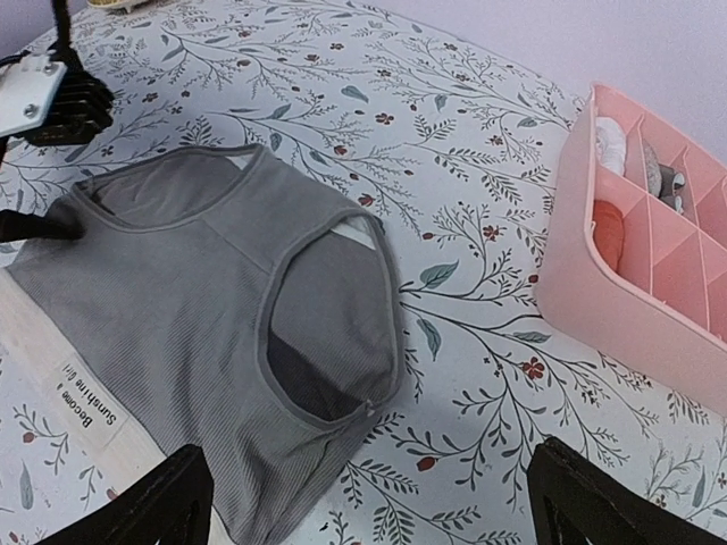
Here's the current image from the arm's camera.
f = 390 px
In the gripper's forward direction, the gap from the tips to the pink compartment tray at (654,315) measures 8.4 cm.
With the gripper as reference, the pink compartment tray at (654,315) sits to the right.
